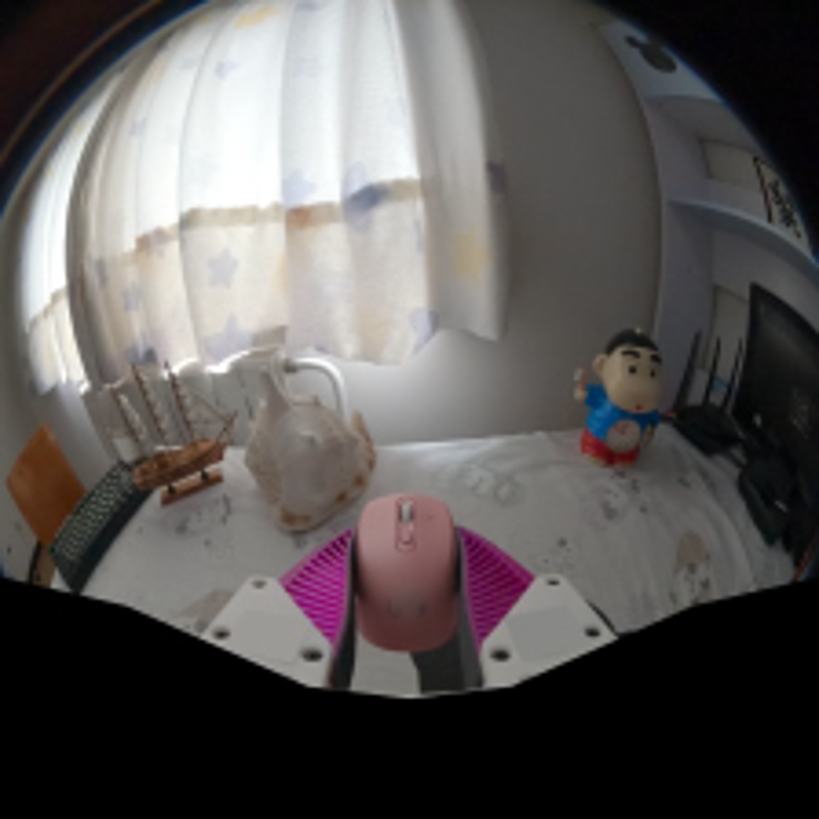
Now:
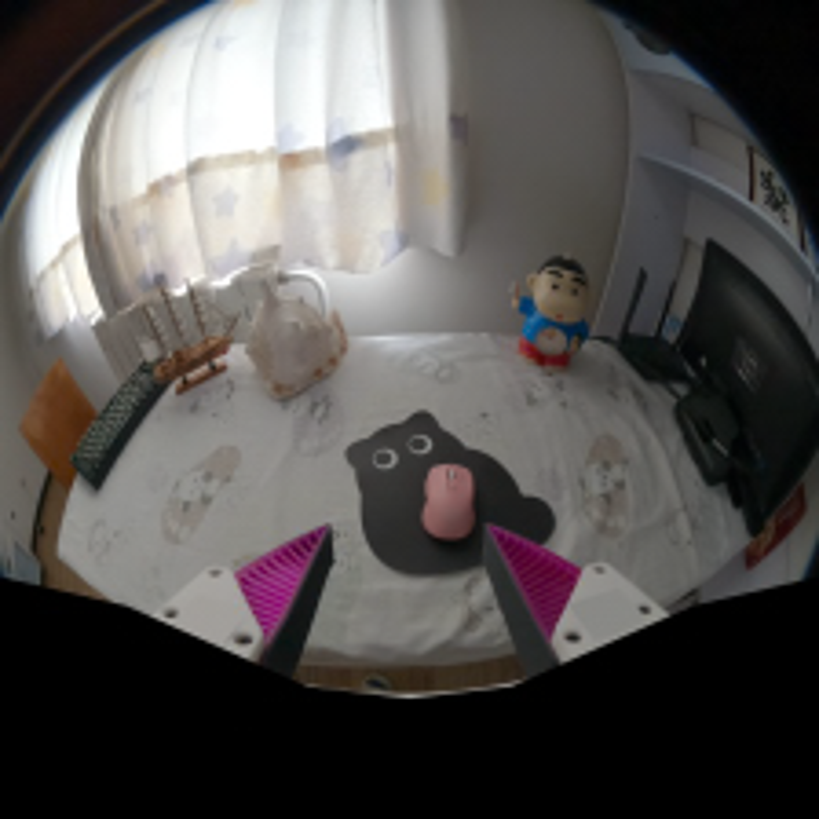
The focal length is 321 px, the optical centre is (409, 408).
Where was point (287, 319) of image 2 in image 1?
[298, 430]
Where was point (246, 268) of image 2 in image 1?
[247, 353]
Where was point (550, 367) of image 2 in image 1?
[620, 465]
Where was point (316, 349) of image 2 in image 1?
[338, 468]
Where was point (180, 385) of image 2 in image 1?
[166, 494]
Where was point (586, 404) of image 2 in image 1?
[663, 502]
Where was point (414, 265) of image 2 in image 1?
[448, 352]
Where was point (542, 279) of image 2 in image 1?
[615, 362]
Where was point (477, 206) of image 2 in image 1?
[516, 277]
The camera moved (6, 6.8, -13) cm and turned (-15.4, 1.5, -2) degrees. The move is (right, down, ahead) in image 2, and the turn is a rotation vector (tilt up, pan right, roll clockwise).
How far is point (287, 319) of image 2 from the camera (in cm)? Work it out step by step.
Same point in image 1: (298, 430)
Lens distortion: too large to triangulate
Estimated depth ≈ 48.8 cm
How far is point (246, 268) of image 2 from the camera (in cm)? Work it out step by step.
Same point in image 1: (247, 353)
Lens distortion: too large to triangulate
Estimated depth ≈ 72.0 cm
